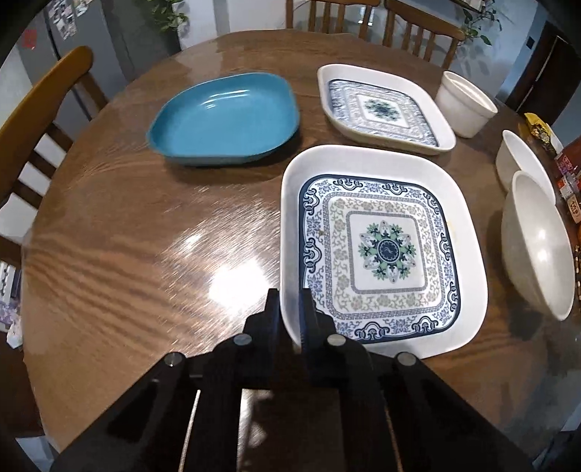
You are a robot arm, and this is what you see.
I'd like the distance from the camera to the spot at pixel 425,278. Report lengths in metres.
around 0.126 metres
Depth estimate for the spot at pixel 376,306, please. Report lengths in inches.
around 4.7 inches
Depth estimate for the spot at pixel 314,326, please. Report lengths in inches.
around 3.1 inches
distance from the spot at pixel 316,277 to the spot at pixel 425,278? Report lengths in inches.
around 2.8 inches
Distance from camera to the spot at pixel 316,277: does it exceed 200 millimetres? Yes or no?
no
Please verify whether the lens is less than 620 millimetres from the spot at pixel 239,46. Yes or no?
yes
